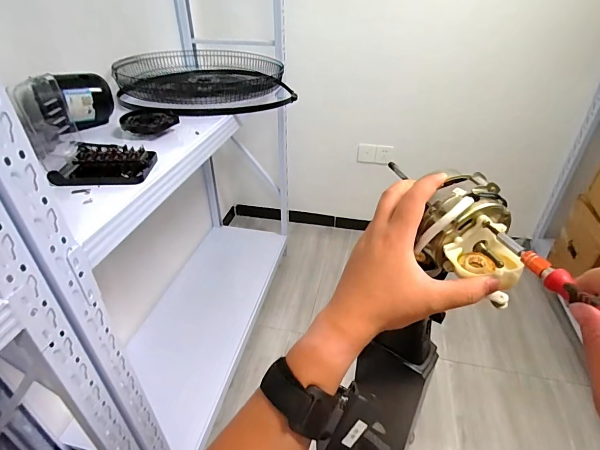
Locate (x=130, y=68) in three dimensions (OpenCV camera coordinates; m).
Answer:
(-0.528, -0.490, 1.109)

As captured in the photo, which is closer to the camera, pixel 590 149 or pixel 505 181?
pixel 590 149

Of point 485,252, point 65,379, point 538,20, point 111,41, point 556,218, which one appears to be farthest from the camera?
point 556,218

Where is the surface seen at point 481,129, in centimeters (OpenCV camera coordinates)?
(88.2, -46.4, 172.8)

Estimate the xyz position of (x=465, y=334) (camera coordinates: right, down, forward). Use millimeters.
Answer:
(687, 456, 1477)

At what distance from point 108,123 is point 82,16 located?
402 millimetres

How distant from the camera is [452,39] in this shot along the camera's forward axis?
1592mm

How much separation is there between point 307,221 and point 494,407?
3.689 feet

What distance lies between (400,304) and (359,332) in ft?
0.133

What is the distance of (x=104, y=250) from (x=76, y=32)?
83.0 centimetres

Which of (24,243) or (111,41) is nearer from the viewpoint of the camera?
(24,243)

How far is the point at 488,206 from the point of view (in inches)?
12.11

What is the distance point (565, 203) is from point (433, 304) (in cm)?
180.8

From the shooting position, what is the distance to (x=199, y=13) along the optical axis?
4.776 feet

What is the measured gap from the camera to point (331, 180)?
1837 millimetres

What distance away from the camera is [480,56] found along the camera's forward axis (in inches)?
62.60

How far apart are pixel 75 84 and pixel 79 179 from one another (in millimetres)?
335

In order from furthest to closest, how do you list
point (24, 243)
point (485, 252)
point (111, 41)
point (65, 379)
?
point (111, 41) > point (65, 379) > point (24, 243) > point (485, 252)

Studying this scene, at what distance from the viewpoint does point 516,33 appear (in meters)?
1.494

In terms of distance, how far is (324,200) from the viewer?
1867mm

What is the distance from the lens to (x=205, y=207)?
176.2cm

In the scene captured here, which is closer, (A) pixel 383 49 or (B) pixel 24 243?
(B) pixel 24 243

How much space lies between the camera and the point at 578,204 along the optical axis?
1390 millimetres
